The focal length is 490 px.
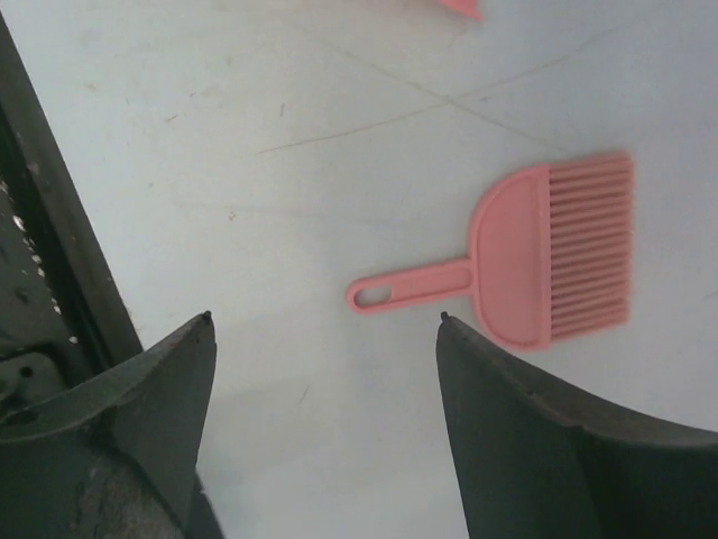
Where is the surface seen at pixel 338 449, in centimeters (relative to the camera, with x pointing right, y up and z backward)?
(-1.4, -11.8, -31.7)

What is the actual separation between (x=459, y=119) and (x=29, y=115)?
0.743 feet

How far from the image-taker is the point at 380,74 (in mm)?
264

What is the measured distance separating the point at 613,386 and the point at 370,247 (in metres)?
0.22

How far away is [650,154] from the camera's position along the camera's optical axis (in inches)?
12.62

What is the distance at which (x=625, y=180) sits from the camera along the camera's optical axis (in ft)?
1.05

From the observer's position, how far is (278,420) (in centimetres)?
30.1

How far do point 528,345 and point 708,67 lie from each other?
209 millimetres

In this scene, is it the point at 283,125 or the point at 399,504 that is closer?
the point at 283,125

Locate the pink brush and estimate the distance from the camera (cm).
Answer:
(537, 252), 31.7 cm

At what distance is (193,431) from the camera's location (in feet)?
0.39

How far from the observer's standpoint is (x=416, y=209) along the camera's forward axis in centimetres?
28.9

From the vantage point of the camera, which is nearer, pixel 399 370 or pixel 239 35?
pixel 239 35

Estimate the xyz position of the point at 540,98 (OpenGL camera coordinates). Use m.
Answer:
(0.107, 0.101, -0.291)

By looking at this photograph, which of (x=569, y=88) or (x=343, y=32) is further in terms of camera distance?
(x=569, y=88)

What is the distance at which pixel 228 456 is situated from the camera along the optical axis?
29.8 centimetres

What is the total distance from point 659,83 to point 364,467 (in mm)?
310

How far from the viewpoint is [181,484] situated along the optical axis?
110 mm
